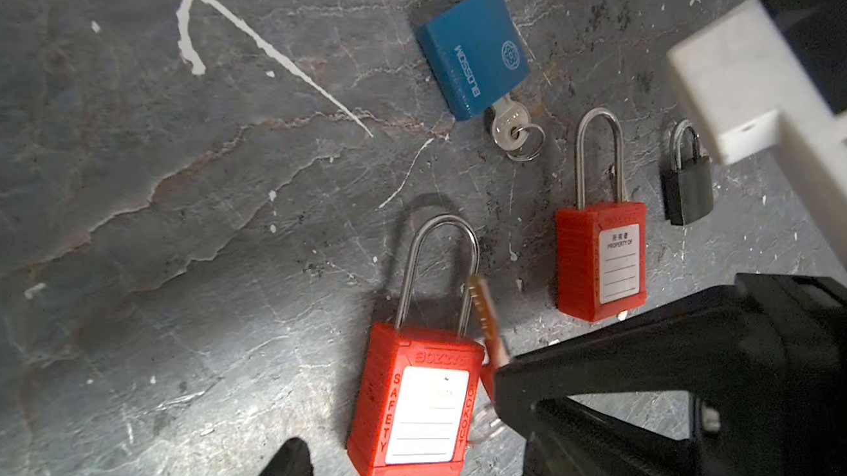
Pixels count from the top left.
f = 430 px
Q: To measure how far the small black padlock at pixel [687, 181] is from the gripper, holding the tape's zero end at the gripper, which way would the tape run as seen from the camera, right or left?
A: right
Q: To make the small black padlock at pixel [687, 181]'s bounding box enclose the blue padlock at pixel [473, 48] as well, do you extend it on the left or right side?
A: left
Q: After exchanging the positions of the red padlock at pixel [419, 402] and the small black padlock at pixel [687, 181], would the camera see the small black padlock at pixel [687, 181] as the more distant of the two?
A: no
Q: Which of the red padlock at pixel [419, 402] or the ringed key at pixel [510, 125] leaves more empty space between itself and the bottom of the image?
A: the ringed key
